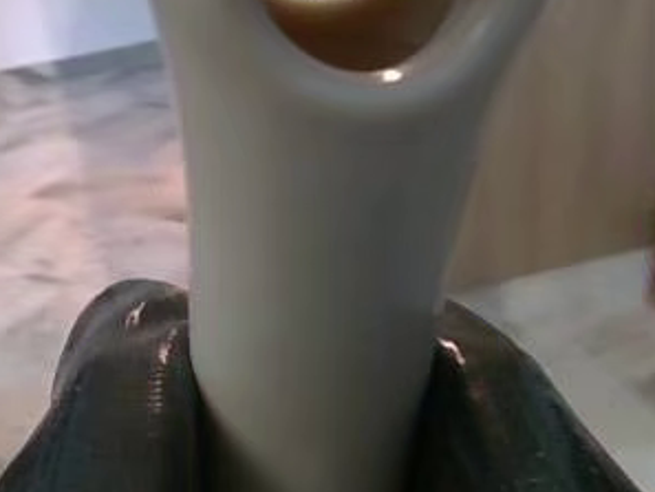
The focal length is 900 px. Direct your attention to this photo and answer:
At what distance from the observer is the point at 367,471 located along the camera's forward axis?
0.075 m

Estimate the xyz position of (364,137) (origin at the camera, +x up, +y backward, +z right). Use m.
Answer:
(0.007, -0.060, 0.002)

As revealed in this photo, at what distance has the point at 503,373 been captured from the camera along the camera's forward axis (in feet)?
0.246

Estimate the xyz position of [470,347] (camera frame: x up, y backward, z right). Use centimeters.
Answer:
(-0.9, -7.7, 1.2)

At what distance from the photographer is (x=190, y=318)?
0.073 meters

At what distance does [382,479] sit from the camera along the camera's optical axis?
7.7 centimetres

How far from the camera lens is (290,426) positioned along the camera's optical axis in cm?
7.0

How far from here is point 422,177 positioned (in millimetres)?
63

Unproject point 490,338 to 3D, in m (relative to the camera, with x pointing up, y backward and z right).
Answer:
(-0.008, -0.079, 0.014)

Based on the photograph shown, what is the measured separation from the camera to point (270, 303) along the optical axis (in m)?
0.065

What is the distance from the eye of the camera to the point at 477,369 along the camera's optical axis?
2.94 inches

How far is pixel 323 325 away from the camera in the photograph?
0.065 meters
